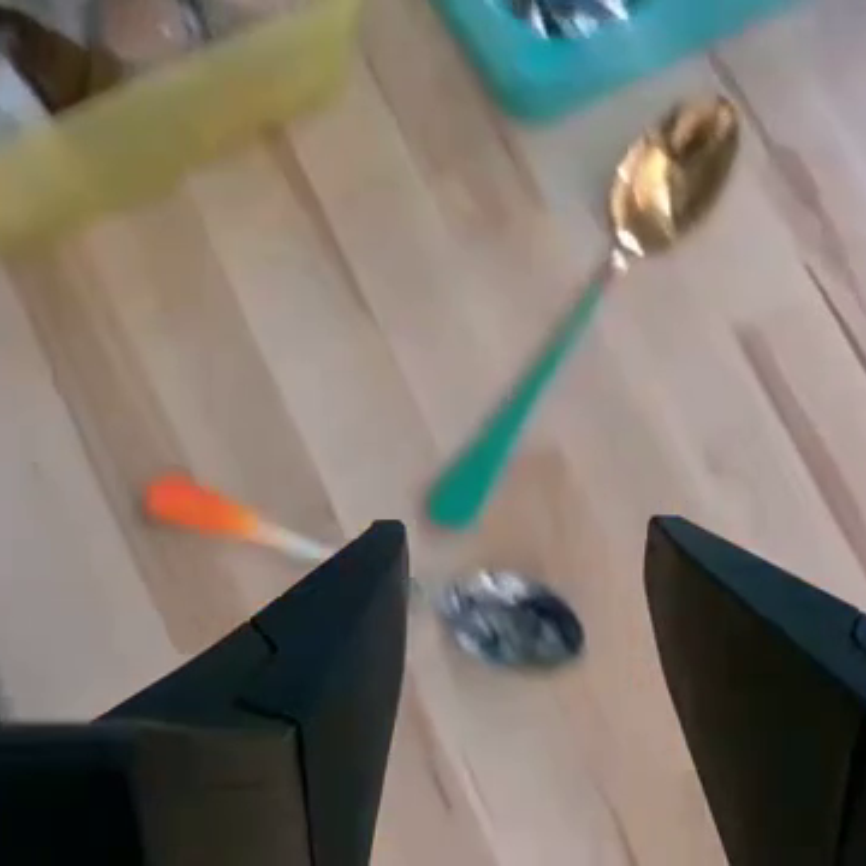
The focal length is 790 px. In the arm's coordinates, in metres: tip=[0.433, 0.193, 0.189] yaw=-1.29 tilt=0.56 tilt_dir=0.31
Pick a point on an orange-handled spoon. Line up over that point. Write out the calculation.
Orange-handled spoon: at (511, 619)
Where the gripper would land: (504, 579)
Offset right in the image ≈ 0.002 m
Offset up in the image ≈ -0.014 m
Image right, in the arm's axes = (cos(yaw), sin(yaw)) = (cos(-1.29), sin(-1.29)) = (0.277, -0.961)
Image up, in the arm's axes = (-sin(yaw), cos(yaw)) = (0.961, 0.277)
Move = offset right · image right + offset up · image up = 0.002 · (0.277, -0.961) + (-0.014) · (0.961, 0.277) = (-0.013, -0.006) m
Target = tip + move = (0.433, 0.193) + (-0.013, -0.006) = (0.420, 0.187) m
Distance to move = √((-0.013)² + (-0.006)²) = 0.014 m
Lined up before the move (within 0.02 m)? 0.014 < 0.02, so yes
